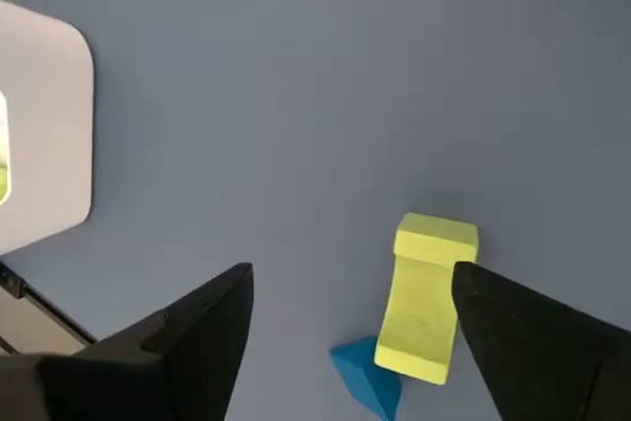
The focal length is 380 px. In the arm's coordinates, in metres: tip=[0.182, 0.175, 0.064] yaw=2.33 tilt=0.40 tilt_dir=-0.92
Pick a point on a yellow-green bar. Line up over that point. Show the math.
Yellow-green bar: at (427, 297)
Where the gripper would land: (400, 205)
Offset right in the image ≈ 0.018 m
Offset up in the image ≈ -0.033 m
Image right, in the arm's axes = (cos(yaw), sin(yaw)) = (cos(2.33), sin(2.33)) = (-0.688, 0.725)
Image up, in the arm's axes = (-sin(yaw), cos(yaw)) = (-0.725, -0.688)
Move = offset right × image right + offset up × image up = 0.018 × (-0.688, 0.725) + (-0.033) × (-0.725, -0.688) = (0.012, 0.036) m
Target = tip + move = (0.182, 0.175) + (0.012, 0.036) = (0.194, 0.211) m
Distance to move = √(0.012² + 0.036²) = 0.038 m
Already lined up (within 0.02 m)? 0.038 ≥ 0.02, so no
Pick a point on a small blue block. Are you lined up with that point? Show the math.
Small blue block: at (362, 368)
Where the gripper would land: (400, 205)
Offset right in the image ≈ -0.006 m
Offset up in the image ≈ -0.072 m
Image right, in the arm's axes = (cos(yaw), sin(yaw)) = (cos(2.33), sin(2.33)) = (-0.688, 0.725)
Image up, in the arm's axes = (-sin(yaw), cos(yaw)) = (-0.725, -0.688)
Move = offset right × image right + offset up × image up = -0.006 × (-0.688, 0.725) + (-0.072) × (-0.725, -0.688) = (0.056, 0.045) m
Target = tip + move = (0.182, 0.175) + (0.056, 0.045) = (0.238, 0.220) m
Distance to move = √(0.056² + 0.045²) = 0.072 m
Lined up (within 0.02 m)? 0.072 ≥ 0.02, so no
